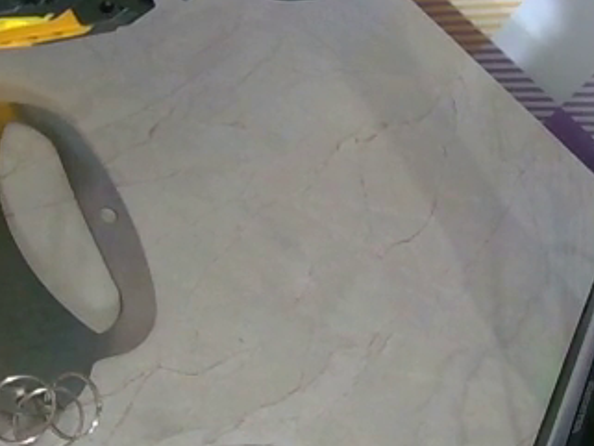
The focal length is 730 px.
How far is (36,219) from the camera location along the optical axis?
29.6 cm

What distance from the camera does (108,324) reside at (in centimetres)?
28.5

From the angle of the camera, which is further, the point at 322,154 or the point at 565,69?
the point at 565,69

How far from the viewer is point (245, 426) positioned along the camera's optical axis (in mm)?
287

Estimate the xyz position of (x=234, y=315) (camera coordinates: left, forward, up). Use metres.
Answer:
(0.027, 0.316, -0.040)

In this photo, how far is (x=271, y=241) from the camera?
35.3cm

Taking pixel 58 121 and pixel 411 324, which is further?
pixel 411 324

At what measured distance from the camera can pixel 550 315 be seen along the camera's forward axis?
431 mm

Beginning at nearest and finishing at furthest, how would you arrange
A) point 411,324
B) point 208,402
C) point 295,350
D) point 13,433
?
point 13,433, point 208,402, point 295,350, point 411,324

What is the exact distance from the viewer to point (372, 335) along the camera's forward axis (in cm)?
34.9

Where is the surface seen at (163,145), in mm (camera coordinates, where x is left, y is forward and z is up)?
(63, 354, 37)

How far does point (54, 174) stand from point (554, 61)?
47.3 centimetres

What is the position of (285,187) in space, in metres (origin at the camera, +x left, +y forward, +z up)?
(0.005, 0.380, 0.018)

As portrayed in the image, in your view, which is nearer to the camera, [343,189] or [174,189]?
[174,189]

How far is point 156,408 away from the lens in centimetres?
27.4

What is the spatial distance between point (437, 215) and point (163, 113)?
0.561 feet

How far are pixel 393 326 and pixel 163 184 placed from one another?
131 millimetres

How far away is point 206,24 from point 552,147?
0.292 metres

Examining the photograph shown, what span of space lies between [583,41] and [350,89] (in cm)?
26.7

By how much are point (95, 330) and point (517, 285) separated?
0.259 meters

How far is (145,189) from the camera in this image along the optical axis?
1.093 feet

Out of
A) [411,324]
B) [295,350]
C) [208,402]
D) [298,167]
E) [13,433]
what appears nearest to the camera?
[13,433]

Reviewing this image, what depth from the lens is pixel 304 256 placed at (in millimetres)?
358
